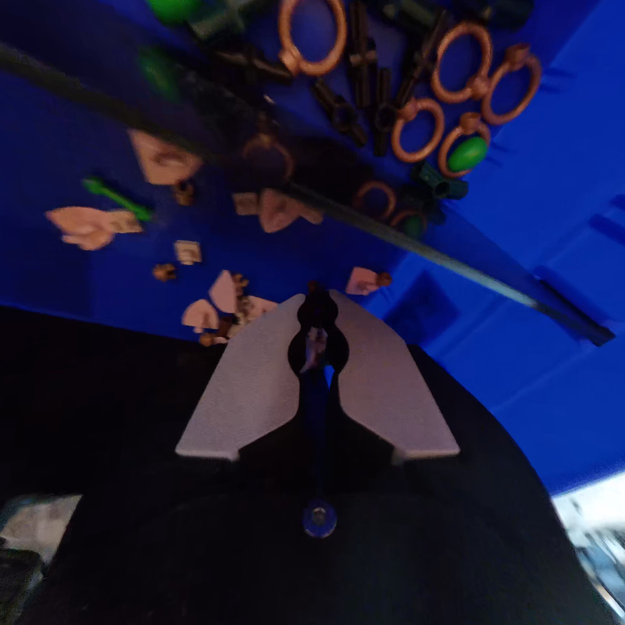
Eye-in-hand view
The depth of the spot at (434, 272) is 12 centimeters.
A straight line from the spot at (613, 394) to the spot at (553, 128) would be 8 centimeters long.
Between the spot at (613, 394) and the spot at (553, 128), the one lying at greater depth is the spot at (553, 128).
In the comparison between the spot at (237, 250) and the spot at (336, 141), the closer to the camera is the spot at (336, 141).
